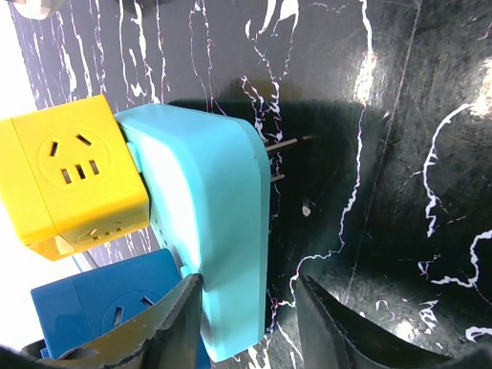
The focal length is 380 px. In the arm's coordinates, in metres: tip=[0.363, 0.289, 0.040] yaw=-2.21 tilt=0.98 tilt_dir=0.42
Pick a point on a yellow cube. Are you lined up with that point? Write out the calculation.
Yellow cube: pixel (70, 184)
Going straight down, the gripper lands at: (258, 278)
Offset right in the image ≈ -0.075 m
Offset up in the image ≈ 0.030 m
Image right, in the arm's axes = (cos(yaw), sin(yaw)) = (cos(-2.21), sin(-2.21)) = (-0.597, -0.803)
Image up, in the arm's axes = (-sin(yaw), cos(yaw)) = (0.803, -0.597)
Move = offset right × image right + offset up × image up = -0.075 × (-0.597, -0.803) + 0.030 × (0.803, -0.597) = (0.069, 0.042) m
Target = tip + move = (0.363, 0.289) + (0.069, 0.042) = (0.432, 0.331) m
Distance to move = √(0.069² + 0.042²) = 0.081 m
Lined up (within 0.02 m)? 0.081 ≥ 0.02, so no
